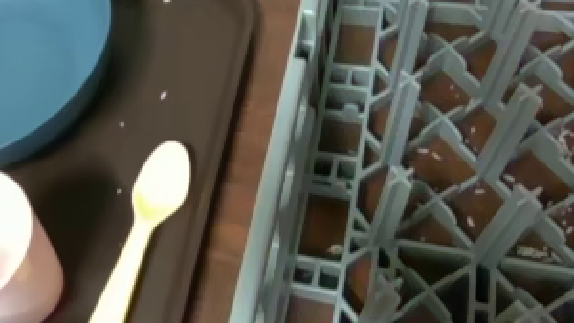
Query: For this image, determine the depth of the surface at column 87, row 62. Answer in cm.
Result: Roughly 41.4 centimetres.
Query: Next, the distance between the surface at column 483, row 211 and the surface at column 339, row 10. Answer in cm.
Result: Around 16.3 centimetres.
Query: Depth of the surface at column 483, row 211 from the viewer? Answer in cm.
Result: Looks like 36.9 centimetres.
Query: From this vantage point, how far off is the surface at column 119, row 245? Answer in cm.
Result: The depth is 36.3 centimetres.
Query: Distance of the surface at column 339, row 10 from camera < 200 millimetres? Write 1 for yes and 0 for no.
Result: 0
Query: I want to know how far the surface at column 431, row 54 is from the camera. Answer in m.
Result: The camera is 0.421 metres from the surface at column 431, row 54.
